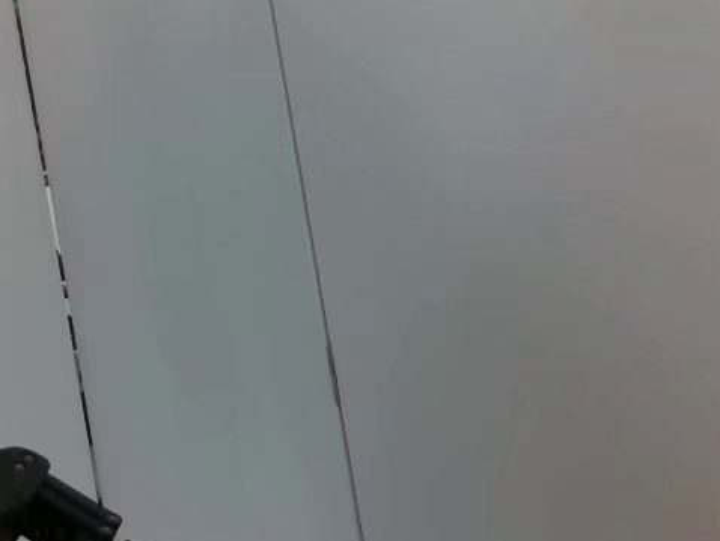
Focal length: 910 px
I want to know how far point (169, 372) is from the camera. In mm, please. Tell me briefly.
The range from the camera to point (169, 372) is 856 millimetres.
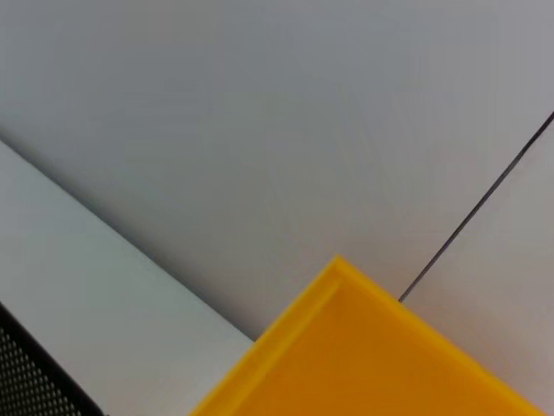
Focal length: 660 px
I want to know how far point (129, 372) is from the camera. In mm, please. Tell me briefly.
The range from the camera to point (129, 372) is 350 millimetres.
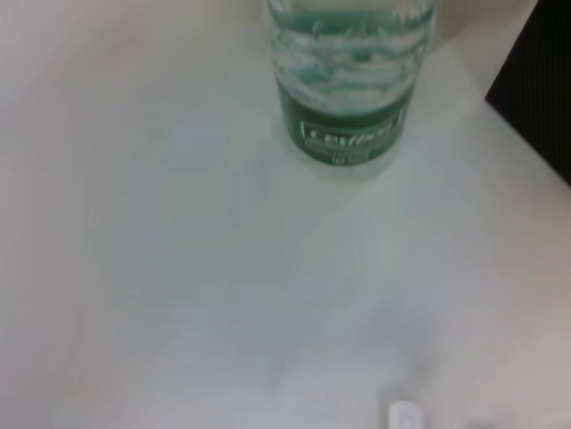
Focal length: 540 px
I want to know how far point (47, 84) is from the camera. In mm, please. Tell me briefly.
The range from the camera to point (47, 84) is 309 millimetres.
